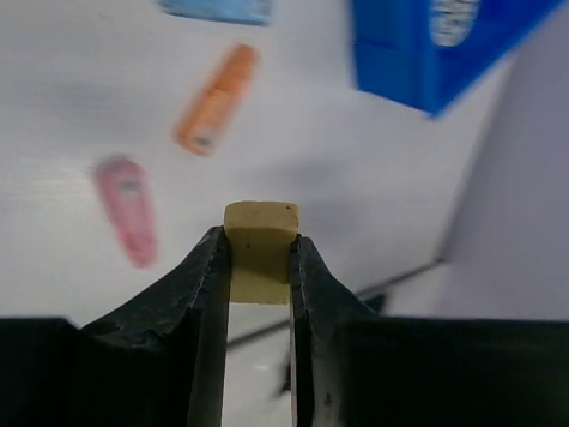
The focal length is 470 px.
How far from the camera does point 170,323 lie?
0.248ft

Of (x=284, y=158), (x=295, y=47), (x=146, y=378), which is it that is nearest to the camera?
(x=146, y=378)

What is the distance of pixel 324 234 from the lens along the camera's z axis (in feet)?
1.651

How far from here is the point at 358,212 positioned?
53.5cm

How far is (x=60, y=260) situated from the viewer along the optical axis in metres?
0.300

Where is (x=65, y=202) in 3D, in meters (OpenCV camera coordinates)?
(-0.133, -0.007, 0.284)

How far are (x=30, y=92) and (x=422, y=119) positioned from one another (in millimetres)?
424

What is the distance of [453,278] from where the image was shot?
2.709 feet

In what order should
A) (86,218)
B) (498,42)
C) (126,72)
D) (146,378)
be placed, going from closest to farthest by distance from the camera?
(146,378) < (126,72) < (86,218) < (498,42)

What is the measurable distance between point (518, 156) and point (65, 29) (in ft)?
2.225

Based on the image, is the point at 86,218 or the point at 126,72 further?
the point at 86,218

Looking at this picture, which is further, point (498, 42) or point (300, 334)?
point (498, 42)

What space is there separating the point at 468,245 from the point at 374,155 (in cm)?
38.2

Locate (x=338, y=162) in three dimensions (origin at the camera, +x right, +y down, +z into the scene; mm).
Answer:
(53, -51, 464)

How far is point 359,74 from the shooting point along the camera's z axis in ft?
1.401

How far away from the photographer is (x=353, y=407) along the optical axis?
38 mm

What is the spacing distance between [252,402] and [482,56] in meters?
0.437

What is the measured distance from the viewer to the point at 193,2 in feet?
0.896

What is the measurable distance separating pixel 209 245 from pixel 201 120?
0.674 feet

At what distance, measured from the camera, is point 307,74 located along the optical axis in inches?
14.99

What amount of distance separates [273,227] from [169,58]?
7.81 inches

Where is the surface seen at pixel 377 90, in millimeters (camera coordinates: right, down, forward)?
(85, -112, 422)

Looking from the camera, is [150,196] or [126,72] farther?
[150,196]
